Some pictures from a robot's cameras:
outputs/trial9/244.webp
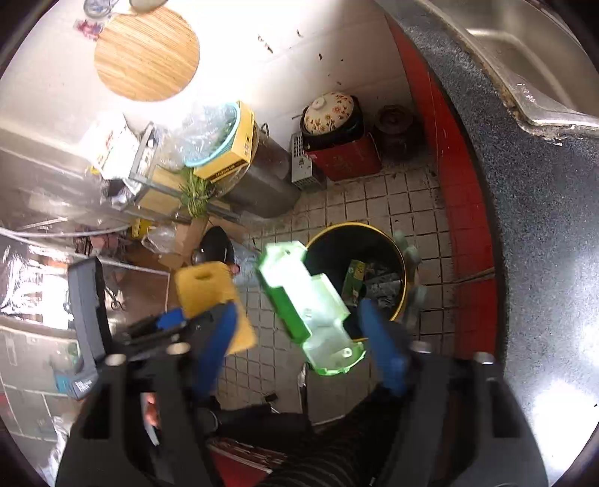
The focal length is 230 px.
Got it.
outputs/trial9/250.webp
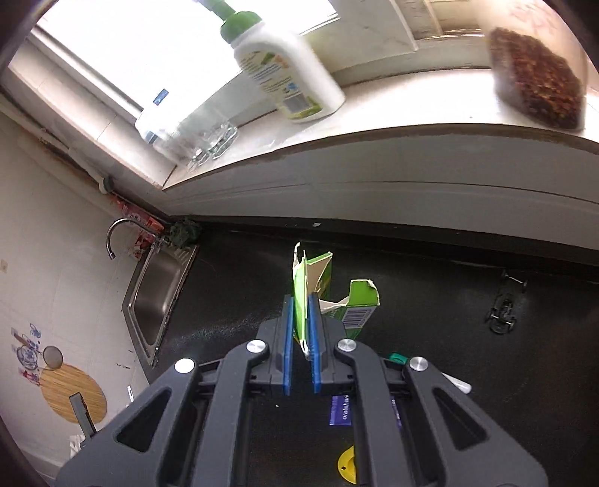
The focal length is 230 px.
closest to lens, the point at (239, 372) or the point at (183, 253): point at (239, 372)
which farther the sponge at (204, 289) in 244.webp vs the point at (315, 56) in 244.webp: point at (315, 56) in 244.webp
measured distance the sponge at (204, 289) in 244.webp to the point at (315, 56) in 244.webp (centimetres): 87.2
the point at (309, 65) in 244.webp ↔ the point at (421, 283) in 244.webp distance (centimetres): 95.8
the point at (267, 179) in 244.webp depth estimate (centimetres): 97.8
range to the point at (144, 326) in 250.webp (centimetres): 65.2
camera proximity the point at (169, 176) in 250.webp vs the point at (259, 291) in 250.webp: point at (259, 291) in 250.webp
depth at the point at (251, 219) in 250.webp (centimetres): 42.0
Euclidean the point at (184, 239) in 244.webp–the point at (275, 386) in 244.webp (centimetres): 98.4
